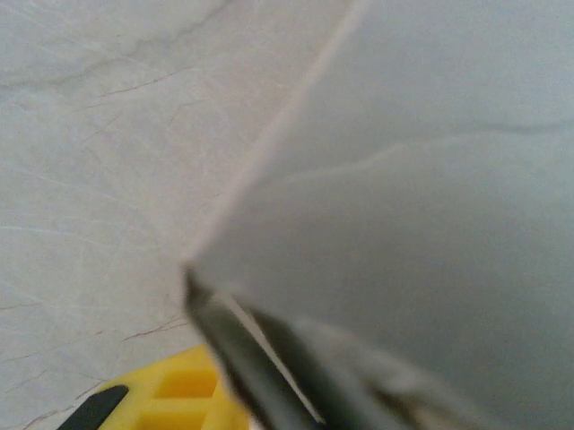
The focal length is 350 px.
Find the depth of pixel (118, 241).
From the lens, pixel (118, 241) is about 137 mm away.
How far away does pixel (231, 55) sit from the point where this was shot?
The camera depth at pixel (231, 55) is 160 mm.
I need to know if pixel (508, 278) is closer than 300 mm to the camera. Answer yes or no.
yes
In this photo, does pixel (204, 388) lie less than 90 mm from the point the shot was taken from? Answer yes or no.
yes
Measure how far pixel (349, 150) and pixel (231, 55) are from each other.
The direct distance between pixel (349, 150) and pixel (231, 55) works out to 69 mm.
